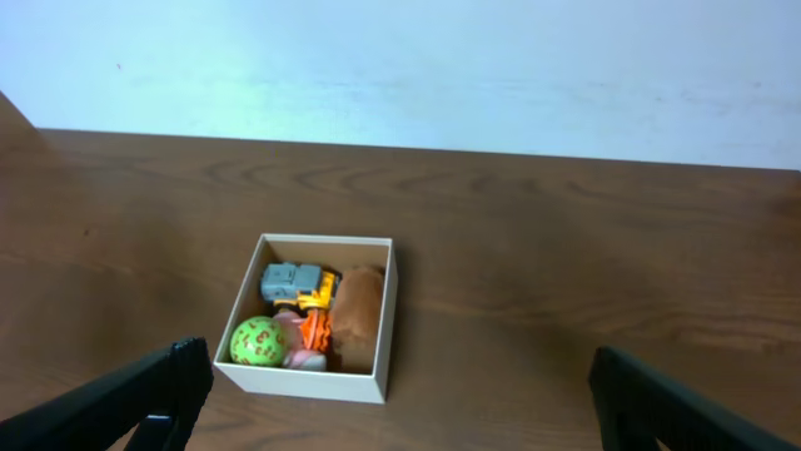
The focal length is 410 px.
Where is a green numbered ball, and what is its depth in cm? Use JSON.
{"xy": [257, 338], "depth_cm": 46.6}
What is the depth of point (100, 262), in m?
0.693
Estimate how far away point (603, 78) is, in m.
0.642
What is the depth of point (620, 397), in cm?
8.5
